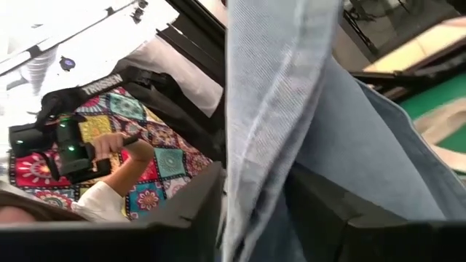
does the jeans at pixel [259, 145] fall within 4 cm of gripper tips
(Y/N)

Y.

